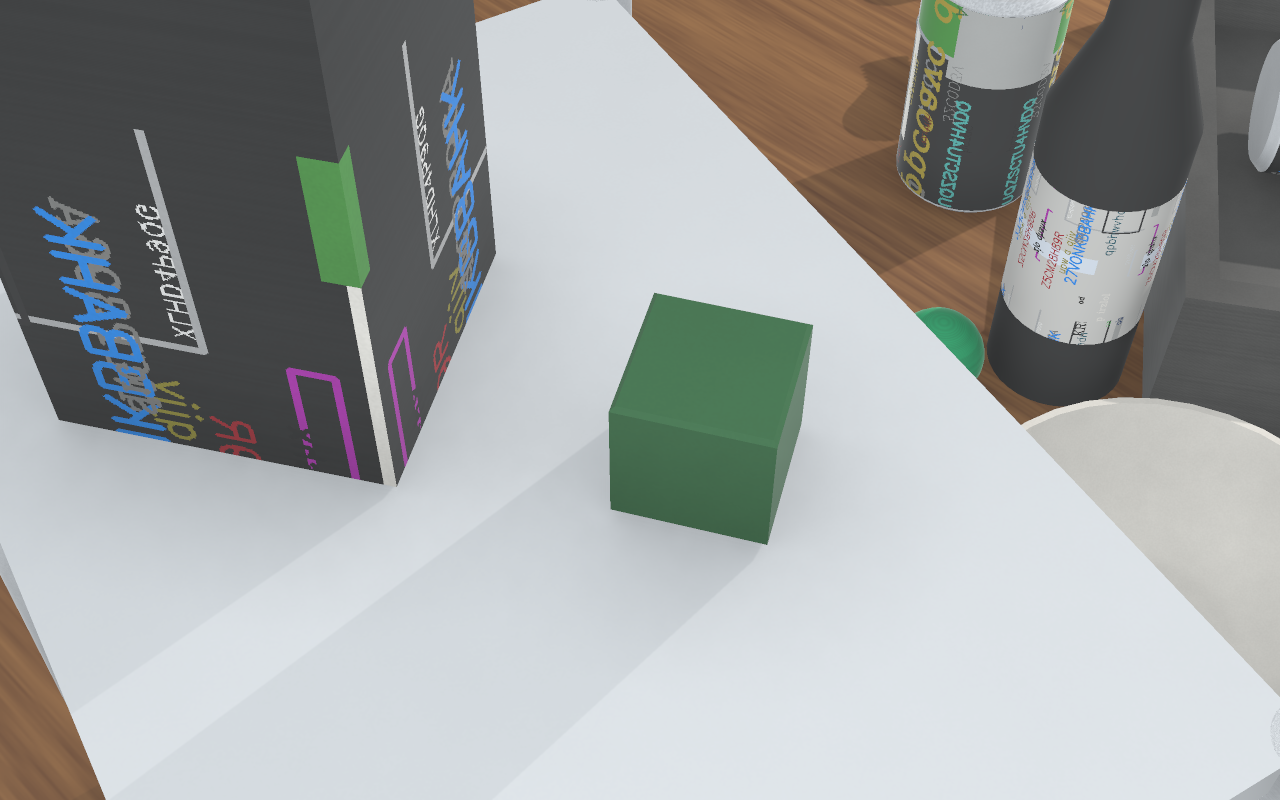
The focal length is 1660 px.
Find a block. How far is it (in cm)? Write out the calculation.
Pixel: (708, 417)
Edges: (681, 525), (729, 308)
Apparent size = sqrt((729 - 681)^2 + (525 - 308)^2) = 222 px
Physical size ≈ 4.4 cm
Distance from the camera = focal length * physical size / apparent size = 1660 * 4.4 / 222 = 32.9 cm
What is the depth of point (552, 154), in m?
0.41
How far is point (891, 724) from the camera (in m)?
0.31
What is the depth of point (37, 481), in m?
0.34
